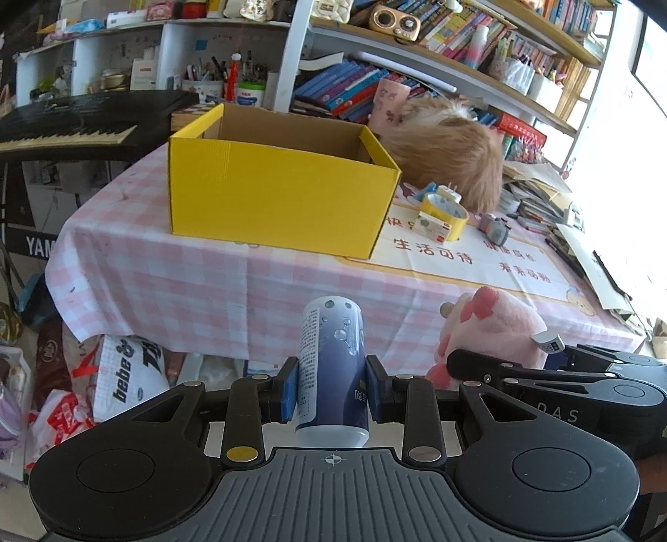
<question>What's the as-the-crow-flies distance from the spot at pixel (482, 44) to the can located at (332, 370) (cm)? Round it. Just the number.</question>
<answer>97</answer>
<question>How far into the scene is the can located at (332, 370), counting from the camera (cm)? Round it. Just the number.</question>
<answer>12</answer>
<question>Find the depth of the spot at pixel (384, 207). (in cm) Round it. Just the number.</question>
<answer>32</answer>
<question>Out of the spot at pixel (273, 94) and the spot at pixel (78, 330), which is closer in?</question>
<answer>spot at pixel (78, 330)</answer>
<question>Out of the spot at pixel (535, 60) and the spot at pixel (427, 277), which one is the farther away?</question>
<answer>spot at pixel (535, 60)</answer>
<question>If I'm looking through this camera, how far away is the spot at pixel (482, 44) (cm)? Round it. Just the number.</question>
<answer>61</answer>
<question>Can you measure the spot at pixel (558, 199) to the spot at pixel (273, 94) (cm)? Round it. Just the number.</question>
<answer>86</answer>
